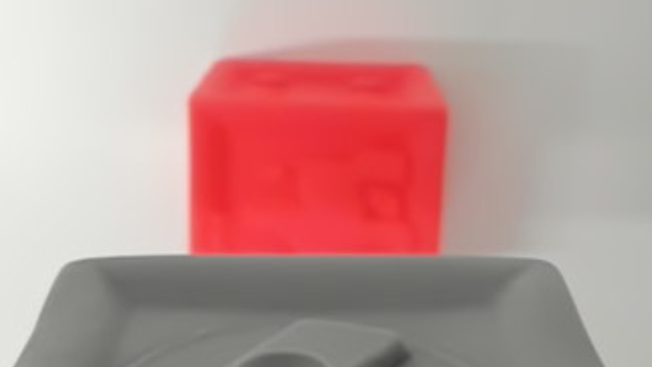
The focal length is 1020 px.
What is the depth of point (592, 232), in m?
0.270
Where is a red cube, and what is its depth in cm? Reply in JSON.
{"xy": [314, 155], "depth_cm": 21.1}
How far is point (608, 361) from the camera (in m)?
0.281
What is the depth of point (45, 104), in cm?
26.0
